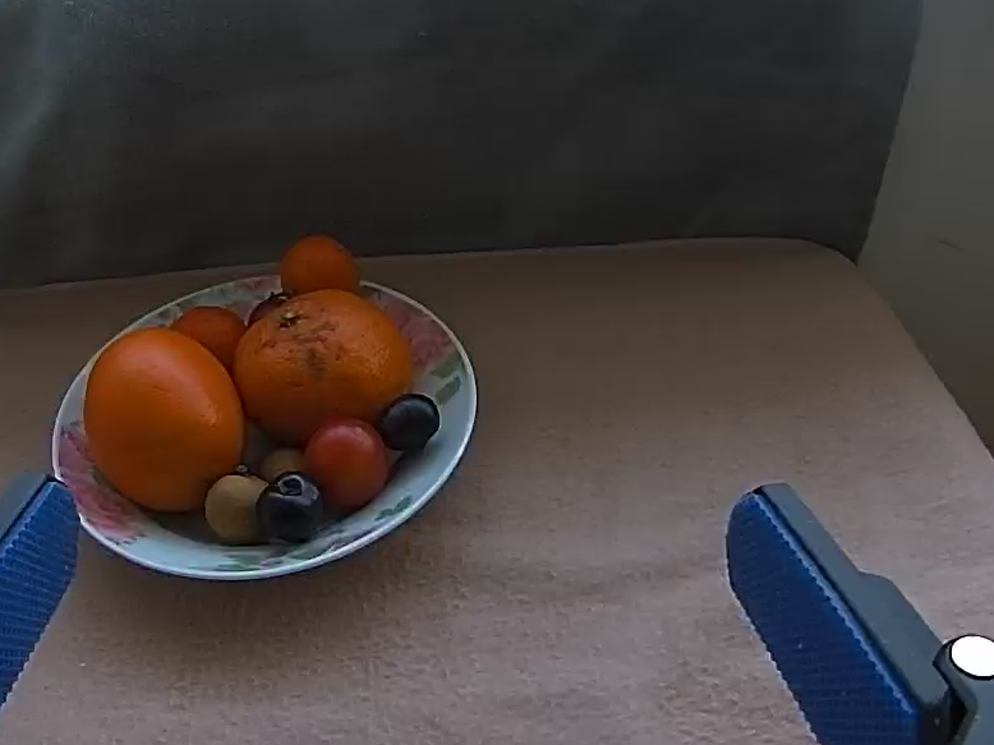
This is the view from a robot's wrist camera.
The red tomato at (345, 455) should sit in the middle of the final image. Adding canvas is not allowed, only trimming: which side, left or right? Right
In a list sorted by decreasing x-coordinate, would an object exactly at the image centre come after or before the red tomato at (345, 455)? Before
